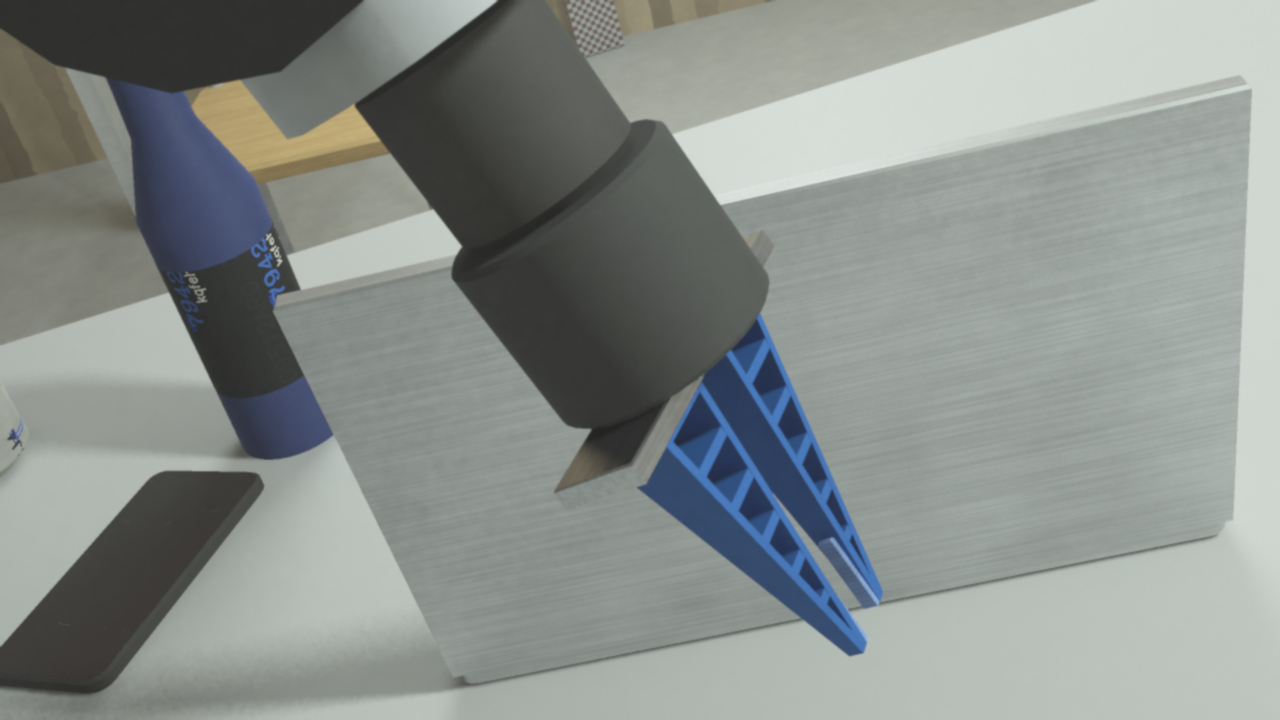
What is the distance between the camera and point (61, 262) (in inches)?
123.84

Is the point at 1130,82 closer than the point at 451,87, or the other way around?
the point at 451,87

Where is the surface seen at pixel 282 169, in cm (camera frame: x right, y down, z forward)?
(-50.8, -27.1, 206.6)

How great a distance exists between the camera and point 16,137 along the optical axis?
141.82 inches

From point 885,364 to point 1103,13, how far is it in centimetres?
59.5

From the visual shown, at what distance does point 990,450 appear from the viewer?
1.696 ft

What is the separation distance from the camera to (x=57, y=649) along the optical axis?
65.1cm

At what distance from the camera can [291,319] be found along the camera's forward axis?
1.514 ft

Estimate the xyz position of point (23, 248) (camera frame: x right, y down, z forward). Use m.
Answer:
(-1.384, -0.250, 3.265)

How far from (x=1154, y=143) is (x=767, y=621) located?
0.772 ft

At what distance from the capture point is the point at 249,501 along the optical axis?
0.72 m

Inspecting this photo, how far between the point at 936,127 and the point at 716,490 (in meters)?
0.61

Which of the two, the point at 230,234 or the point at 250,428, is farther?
the point at 250,428

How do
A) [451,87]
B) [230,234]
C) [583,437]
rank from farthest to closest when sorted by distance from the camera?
1. [230,234]
2. [583,437]
3. [451,87]

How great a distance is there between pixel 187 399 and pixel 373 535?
21.1 cm

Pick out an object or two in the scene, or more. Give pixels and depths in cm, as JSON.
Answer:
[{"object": "phone", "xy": [126, 581], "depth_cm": 68.3}]

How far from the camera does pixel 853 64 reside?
9.968 feet

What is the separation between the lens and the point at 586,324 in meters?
0.32
